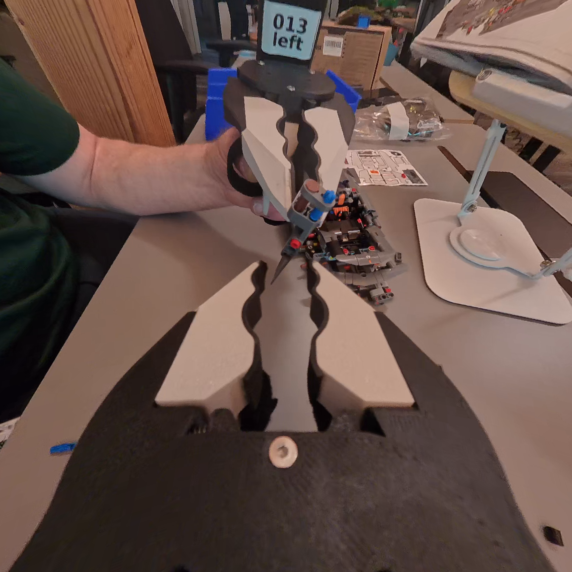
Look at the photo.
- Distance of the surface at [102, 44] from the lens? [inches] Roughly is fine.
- About 19in
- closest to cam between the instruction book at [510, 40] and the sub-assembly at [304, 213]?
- The sub-assembly
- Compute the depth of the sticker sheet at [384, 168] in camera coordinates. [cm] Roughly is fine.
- About 49cm
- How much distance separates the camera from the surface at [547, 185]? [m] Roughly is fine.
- About 0.48m
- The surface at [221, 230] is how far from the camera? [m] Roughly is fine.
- About 0.36m
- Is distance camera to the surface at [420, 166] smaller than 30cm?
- Nope
